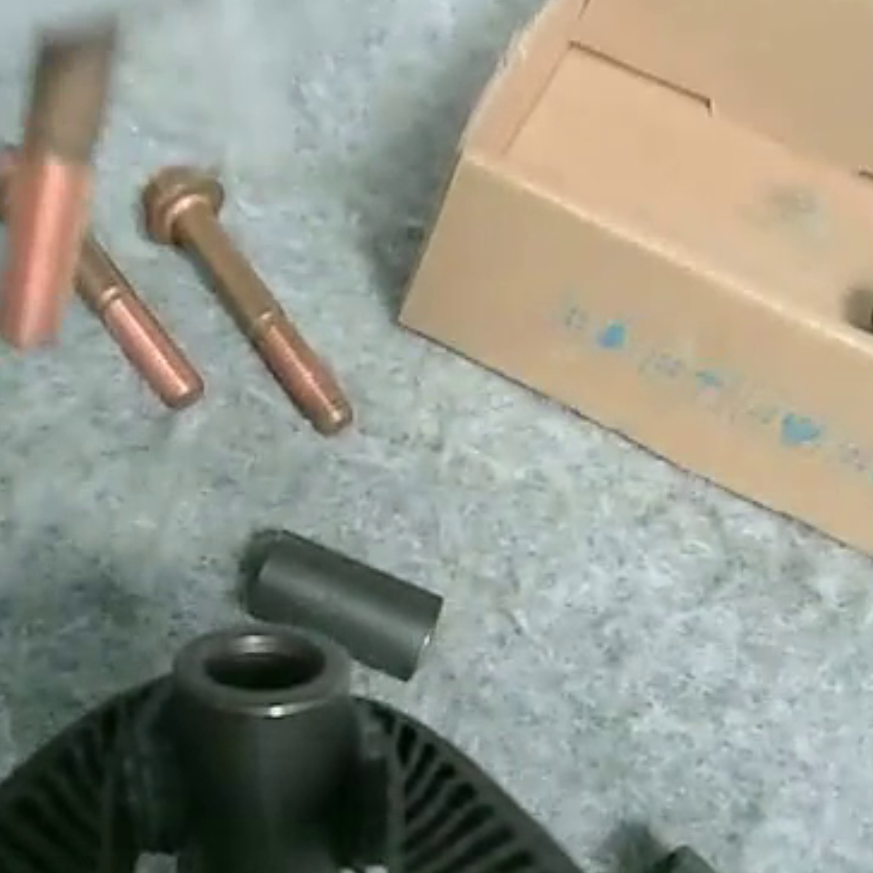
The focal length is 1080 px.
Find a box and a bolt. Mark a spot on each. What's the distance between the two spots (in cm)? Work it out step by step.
Box: at (732, 137), depth ≈ 33.5 cm
Bolt: at (183, 197), depth ≈ 25.4 cm
Gap in the image plane ≈ 16.5 cm
Depth gap = 33.5 − 25.4 = 8.1 cm
Total distance = √(gap in the image plane² + depth gap²) = √(16.5² + 8.1²) = 18.4 cm
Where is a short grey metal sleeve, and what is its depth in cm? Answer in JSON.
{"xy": [380, 617], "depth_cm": 20.1}
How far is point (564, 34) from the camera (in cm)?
32.0
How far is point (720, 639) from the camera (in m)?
0.230
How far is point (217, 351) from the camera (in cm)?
24.7
